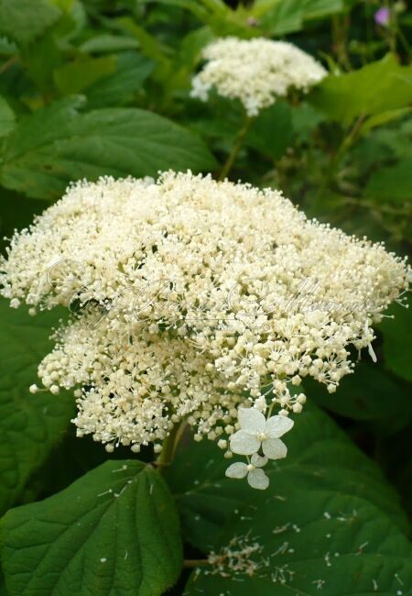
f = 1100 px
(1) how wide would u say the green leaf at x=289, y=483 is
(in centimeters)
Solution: I'd say 8.9 centimeters.
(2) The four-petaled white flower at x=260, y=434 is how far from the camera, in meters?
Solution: 0.367 meters.
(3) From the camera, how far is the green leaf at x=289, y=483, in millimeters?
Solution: Looks like 463 millimeters.
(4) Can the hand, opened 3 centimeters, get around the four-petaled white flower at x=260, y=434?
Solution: yes
